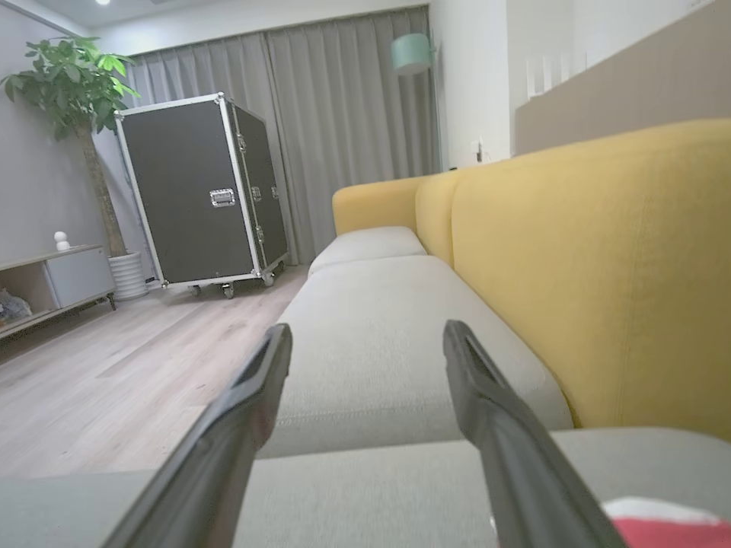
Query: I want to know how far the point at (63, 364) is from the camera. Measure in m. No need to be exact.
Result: 1.78 m
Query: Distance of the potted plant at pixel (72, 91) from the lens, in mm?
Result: 2612 mm
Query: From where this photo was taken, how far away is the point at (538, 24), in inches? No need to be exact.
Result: 61 in
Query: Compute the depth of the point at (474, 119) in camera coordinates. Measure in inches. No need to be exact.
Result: 87 in
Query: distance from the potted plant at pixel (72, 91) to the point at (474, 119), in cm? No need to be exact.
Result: 270 cm
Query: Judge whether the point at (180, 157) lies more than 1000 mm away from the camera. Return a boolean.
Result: true
